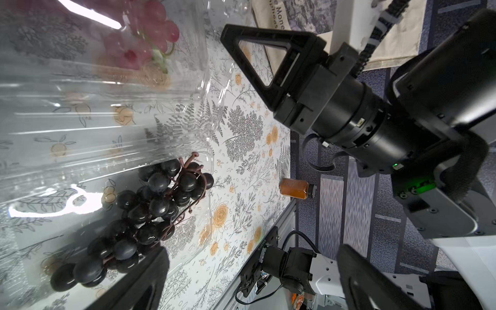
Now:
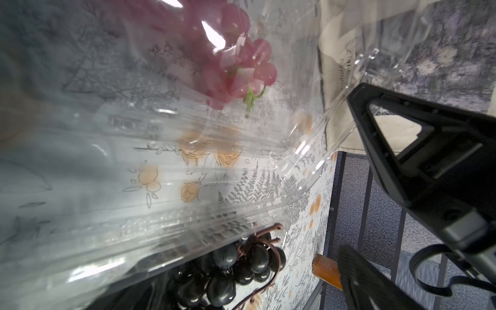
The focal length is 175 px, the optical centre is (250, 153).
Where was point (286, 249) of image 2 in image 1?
[245, 172]
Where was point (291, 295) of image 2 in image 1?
[260, 209]
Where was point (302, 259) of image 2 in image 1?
[267, 181]
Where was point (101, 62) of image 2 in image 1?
out of view
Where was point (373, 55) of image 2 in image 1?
out of view
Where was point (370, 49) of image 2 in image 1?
out of view
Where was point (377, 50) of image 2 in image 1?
out of view
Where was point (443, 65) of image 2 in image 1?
out of view
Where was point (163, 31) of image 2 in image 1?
out of view
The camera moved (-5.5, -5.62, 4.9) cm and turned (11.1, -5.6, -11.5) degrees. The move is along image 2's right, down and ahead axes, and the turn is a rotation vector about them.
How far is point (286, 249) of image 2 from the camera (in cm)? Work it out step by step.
In image 1: (245, 172)
Lens distortion: small, but non-square pixels can throw off triangulation
Depth: about 33.3 cm
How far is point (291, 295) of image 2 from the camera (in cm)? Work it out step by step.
In image 1: (260, 209)
Lens distortion: small, but non-square pixels can throw off triangulation
Depth: about 38.3 cm
